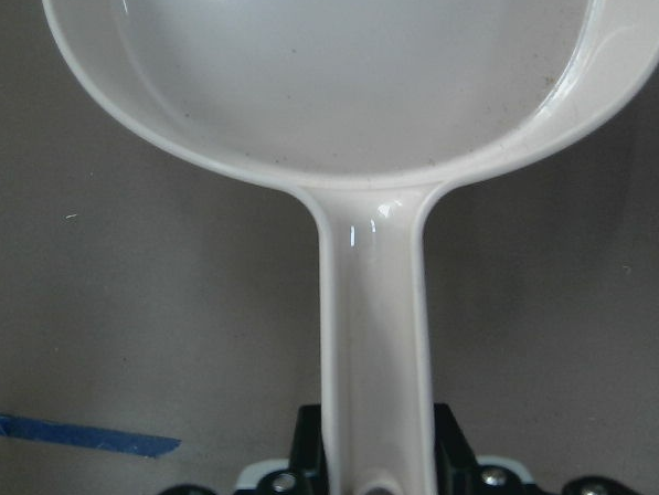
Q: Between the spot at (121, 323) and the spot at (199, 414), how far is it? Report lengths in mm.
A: 55 mm.
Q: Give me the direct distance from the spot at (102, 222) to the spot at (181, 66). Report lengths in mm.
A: 78 mm.
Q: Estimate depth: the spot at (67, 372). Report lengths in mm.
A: 235 mm.
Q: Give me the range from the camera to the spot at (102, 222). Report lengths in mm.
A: 231 mm.
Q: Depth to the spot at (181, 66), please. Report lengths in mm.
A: 208 mm.
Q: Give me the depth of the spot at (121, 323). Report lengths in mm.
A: 234 mm.
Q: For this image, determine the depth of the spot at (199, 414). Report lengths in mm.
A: 237 mm.
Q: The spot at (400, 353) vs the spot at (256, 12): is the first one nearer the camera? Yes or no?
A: Yes.
